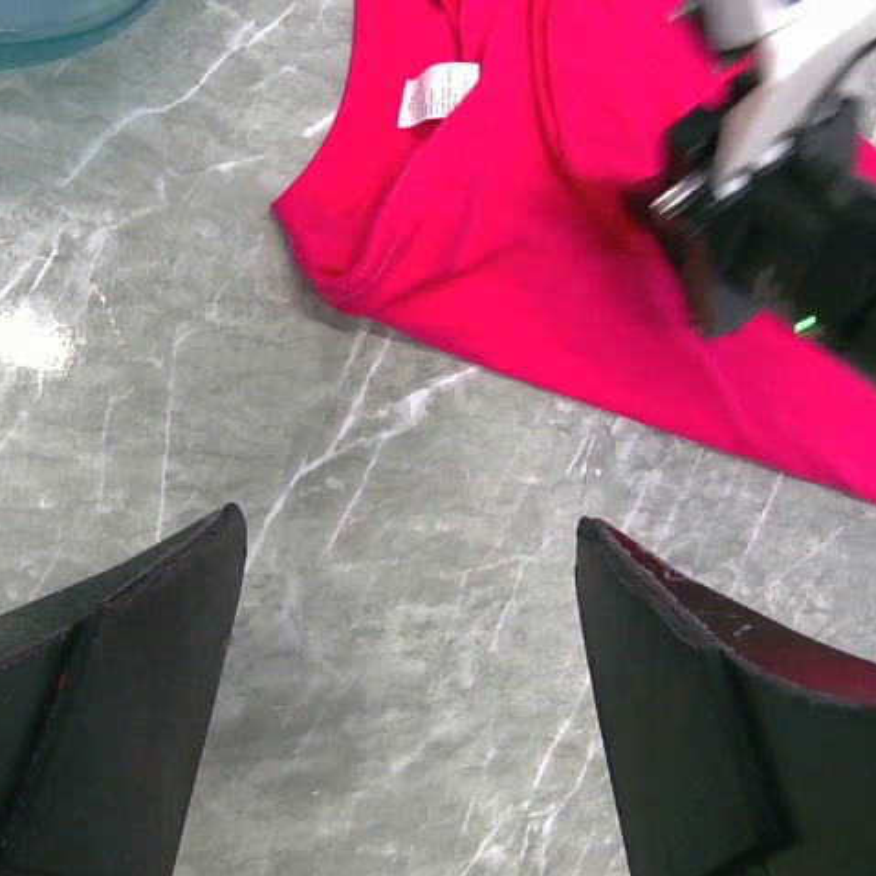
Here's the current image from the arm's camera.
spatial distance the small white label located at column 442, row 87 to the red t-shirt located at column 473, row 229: 64mm
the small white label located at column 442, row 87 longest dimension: 43mm
